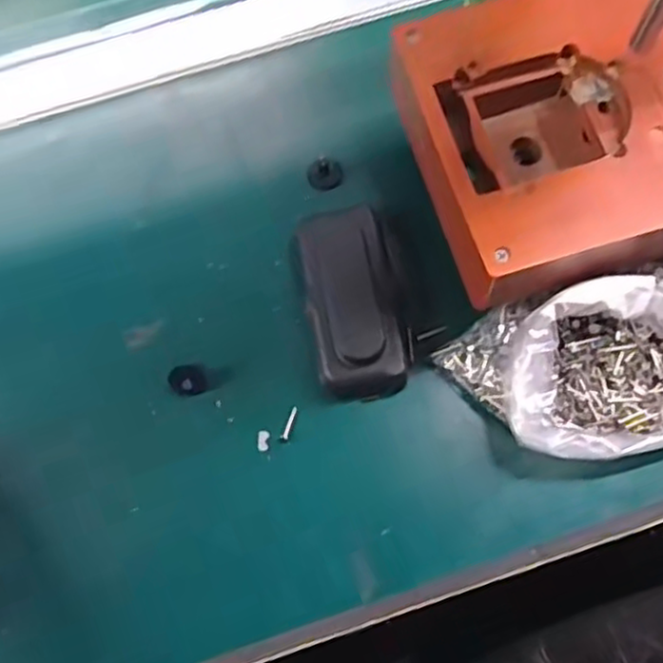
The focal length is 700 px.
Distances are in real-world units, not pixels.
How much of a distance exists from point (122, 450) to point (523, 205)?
0.242 metres

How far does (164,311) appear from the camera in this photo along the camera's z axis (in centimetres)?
40.8

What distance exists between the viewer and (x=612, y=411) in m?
0.369

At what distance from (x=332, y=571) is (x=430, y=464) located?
7.7cm

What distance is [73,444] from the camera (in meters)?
0.378

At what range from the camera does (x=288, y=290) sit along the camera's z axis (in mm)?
409

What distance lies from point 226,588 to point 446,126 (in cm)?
26.2

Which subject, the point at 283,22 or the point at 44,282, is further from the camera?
the point at 283,22

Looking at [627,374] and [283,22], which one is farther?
[283,22]

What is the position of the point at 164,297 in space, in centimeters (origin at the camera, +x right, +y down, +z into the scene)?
(-9.7, -1.9, 41.1)

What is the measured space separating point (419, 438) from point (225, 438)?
10.5 centimetres

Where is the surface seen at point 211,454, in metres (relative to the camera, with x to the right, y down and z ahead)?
(-0.065, 0.067, 0.377)

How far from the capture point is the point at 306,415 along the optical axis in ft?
1.256

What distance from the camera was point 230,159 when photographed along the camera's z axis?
444 mm

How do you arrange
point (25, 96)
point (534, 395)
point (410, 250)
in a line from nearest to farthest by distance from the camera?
point (534, 395)
point (410, 250)
point (25, 96)

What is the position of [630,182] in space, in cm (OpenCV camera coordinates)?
(14.5, -7.2, 35.0)

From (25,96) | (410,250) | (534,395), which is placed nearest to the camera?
(534,395)

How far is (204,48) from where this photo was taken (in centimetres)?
47.6

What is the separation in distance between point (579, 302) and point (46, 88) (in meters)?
0.355

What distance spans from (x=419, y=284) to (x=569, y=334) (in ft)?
0.283

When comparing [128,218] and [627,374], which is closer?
[627,374]

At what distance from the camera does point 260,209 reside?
16.99 inches

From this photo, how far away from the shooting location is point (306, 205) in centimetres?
42.8
